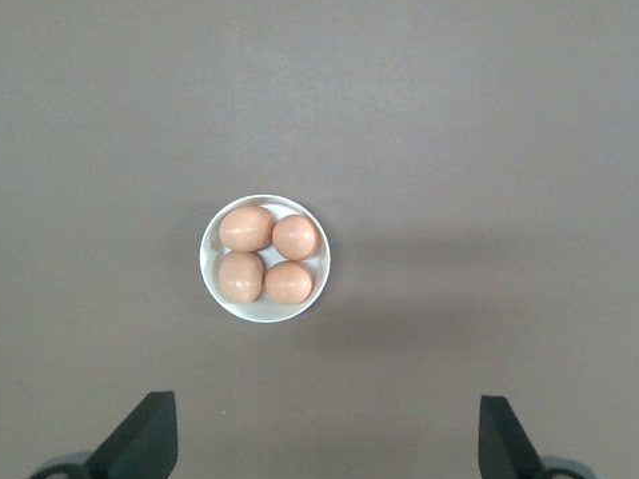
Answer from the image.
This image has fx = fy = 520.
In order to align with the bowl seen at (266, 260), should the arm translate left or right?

left

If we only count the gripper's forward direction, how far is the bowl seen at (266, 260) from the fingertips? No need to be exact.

about 333 millimeters

